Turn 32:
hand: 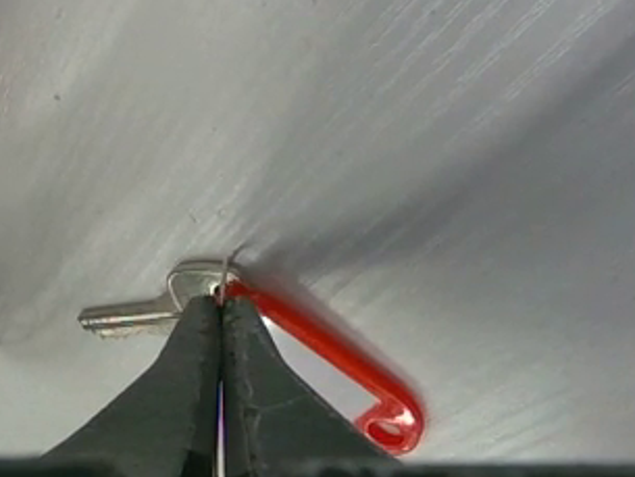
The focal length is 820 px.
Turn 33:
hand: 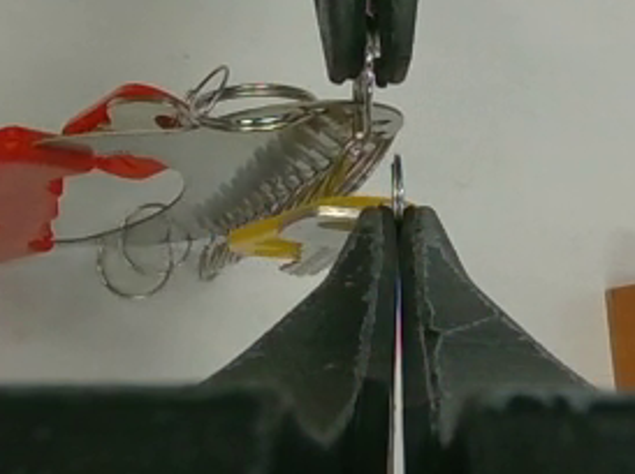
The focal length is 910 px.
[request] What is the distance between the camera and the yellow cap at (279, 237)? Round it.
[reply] Roughly 17 cm.
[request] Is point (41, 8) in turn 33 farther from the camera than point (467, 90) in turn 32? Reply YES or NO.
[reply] YES.
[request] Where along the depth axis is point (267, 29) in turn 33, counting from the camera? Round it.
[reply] Roughly 33 cm.
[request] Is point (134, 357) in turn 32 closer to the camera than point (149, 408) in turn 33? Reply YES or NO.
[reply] NO.
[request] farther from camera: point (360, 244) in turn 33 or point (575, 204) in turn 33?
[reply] Point (575, 204) in turn 33.
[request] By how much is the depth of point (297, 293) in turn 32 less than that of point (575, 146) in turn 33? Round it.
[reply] 29 cm.
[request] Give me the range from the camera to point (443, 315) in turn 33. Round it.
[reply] Roughly 10 cm.
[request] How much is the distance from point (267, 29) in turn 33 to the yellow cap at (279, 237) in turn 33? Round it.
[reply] Roughly 18 cm.
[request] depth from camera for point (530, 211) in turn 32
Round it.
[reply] Roughly 12 cm.
